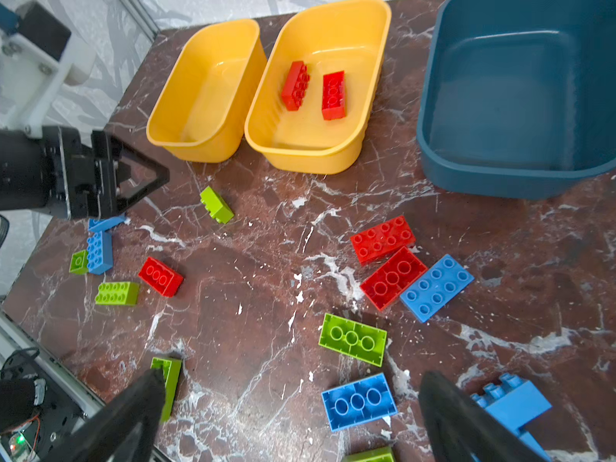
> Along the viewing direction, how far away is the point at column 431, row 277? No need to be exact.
Approximately 27cm
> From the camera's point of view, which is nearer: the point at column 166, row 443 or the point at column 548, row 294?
The point at column 548, row 294
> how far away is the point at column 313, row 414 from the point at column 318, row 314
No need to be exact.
Approximately 10cm
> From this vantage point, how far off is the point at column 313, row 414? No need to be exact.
Approximately 28cm
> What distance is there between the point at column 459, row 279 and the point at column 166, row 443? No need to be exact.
Approximately 38cm
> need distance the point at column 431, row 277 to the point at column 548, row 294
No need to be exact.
Approximately 10cm
